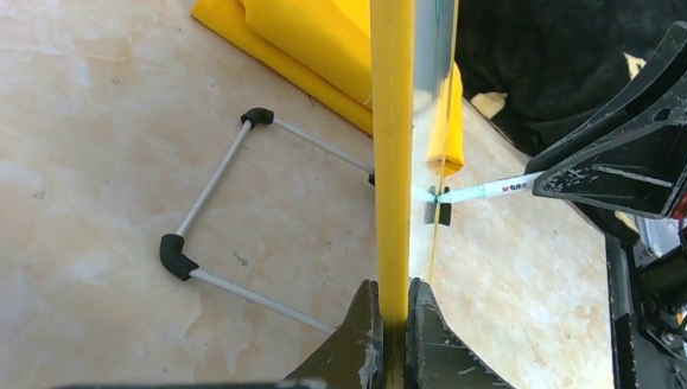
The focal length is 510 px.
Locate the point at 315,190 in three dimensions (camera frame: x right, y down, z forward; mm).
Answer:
(-19, -2, 363)

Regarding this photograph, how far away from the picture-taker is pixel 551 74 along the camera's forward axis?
587 millimetres

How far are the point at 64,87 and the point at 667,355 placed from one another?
0.585 metres

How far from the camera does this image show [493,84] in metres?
0.632

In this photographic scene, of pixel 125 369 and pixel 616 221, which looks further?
pixel 616 221

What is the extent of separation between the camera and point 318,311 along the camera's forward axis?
0.296 metres

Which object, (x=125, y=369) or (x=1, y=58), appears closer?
(x=125, y=369)

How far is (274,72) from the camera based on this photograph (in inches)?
16.79

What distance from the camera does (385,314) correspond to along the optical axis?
0.106m

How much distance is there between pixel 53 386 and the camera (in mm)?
204

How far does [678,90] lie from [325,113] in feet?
0.848

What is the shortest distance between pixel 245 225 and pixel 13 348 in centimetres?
13.0

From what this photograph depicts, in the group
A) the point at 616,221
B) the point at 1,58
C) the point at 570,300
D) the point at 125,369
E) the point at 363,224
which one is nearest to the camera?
the point at 125,369

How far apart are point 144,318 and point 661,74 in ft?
0.976

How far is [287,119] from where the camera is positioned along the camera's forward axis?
39.7 centimetres

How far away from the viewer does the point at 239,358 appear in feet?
0.826

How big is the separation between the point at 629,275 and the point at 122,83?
1.798ft

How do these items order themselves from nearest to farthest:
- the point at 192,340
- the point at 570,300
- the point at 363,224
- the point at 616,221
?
the point at 192,340 → the point at 363,224 → the point at 570,300 → the point at 616,221

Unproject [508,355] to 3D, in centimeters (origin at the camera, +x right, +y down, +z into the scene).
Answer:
(12.4, 12.0, 36.7)

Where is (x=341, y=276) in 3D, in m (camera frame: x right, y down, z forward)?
(-0.001, 0.052, 0.324)

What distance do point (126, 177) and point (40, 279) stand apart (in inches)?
2.92

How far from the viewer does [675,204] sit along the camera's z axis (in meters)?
0.277
